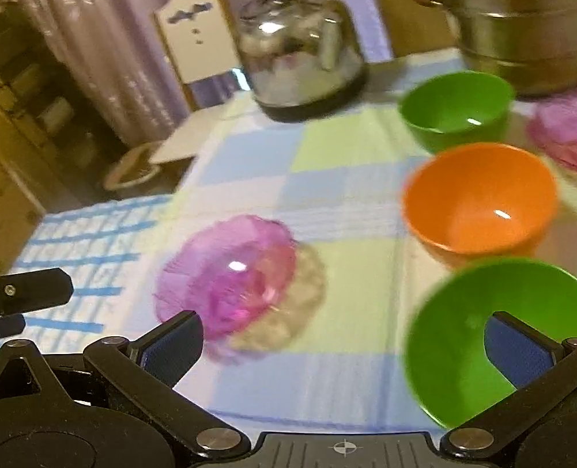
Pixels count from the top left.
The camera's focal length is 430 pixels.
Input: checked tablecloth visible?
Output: yep
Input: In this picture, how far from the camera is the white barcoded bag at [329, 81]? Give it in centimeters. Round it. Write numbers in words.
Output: not found
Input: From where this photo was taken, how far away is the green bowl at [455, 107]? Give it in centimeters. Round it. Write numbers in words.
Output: fifty-four centimetres
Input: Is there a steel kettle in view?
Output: yep
